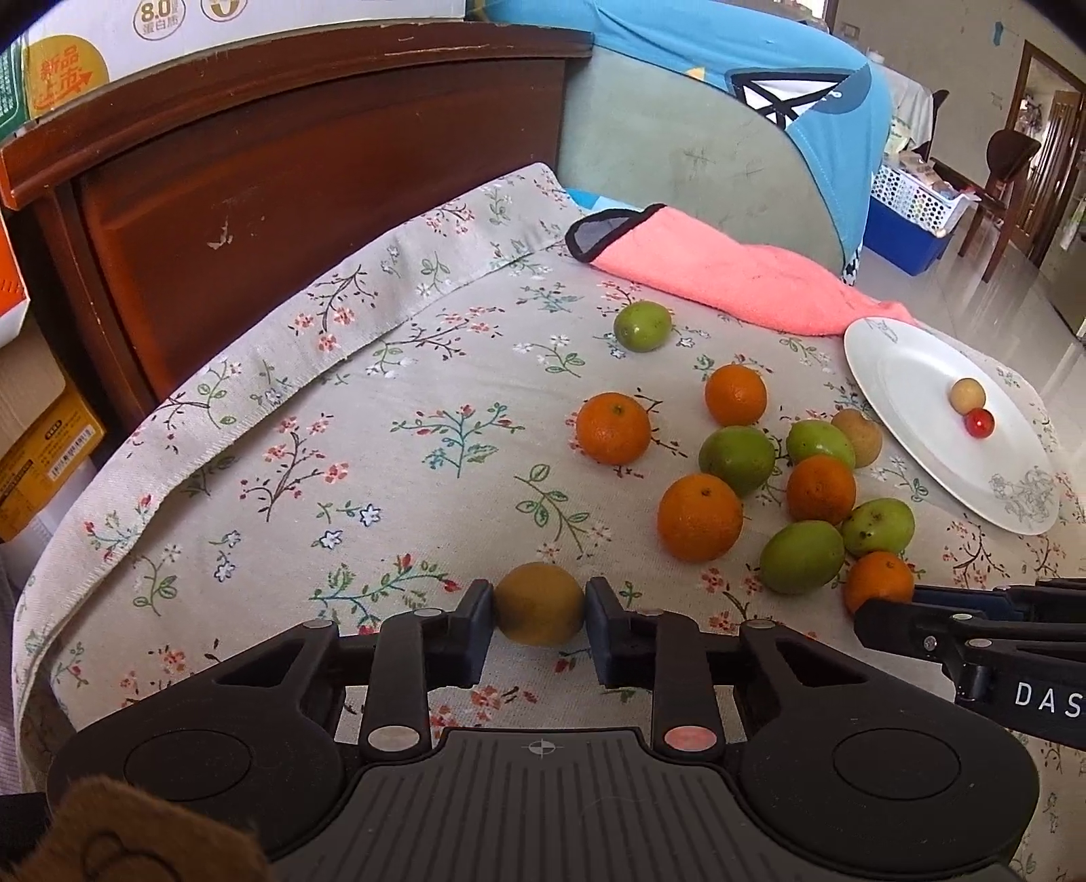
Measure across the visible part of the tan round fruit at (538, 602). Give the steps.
Physical span: about 2.5 cm
Opposite edges: (537, 647), (540, 562)
Span in pixels = sqrt((540 - 537)^2 + (647 - 562)^2) = 85 px
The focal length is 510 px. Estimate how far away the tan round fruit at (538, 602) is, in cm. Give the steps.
Distance = focal length * physical span / span in pixels = 510 * 2.5 / 85 = 15.0 cm
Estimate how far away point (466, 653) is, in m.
0.105
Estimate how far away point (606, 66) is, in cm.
38.9
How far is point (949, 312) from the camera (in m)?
1.229
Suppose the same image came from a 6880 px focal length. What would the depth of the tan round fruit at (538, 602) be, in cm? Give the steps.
Distance = focal length * physical span / span in pixels = 6880 * 2.5 / 85 = 202.4 cm
